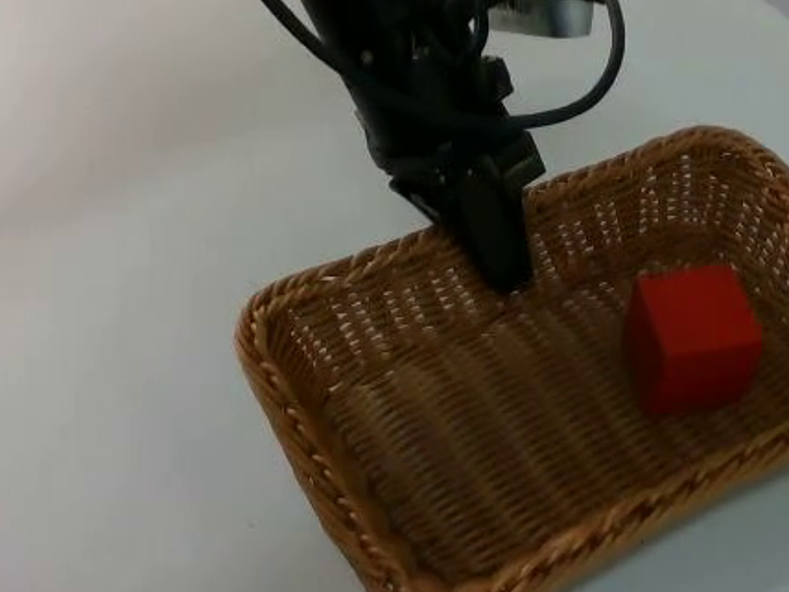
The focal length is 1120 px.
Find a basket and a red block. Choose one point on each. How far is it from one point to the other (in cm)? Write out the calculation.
Basket: at (471, 447), depth ≈ 53.2 cm
Red block: at (692, 329), depth ≈ 51.3 cm
Offset in the image plane ≈ 11.6 cm
Depth offset = 53.2 - 51.3 = 1.9 cm
Straight-line distance = sqrt(offset in the image plane^2 + depth offset^2) = sqrt(11.6^2 + 1.9^2) = 11.8 cm
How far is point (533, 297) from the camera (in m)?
0.583
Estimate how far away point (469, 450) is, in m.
0.531
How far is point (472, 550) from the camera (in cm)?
50.2
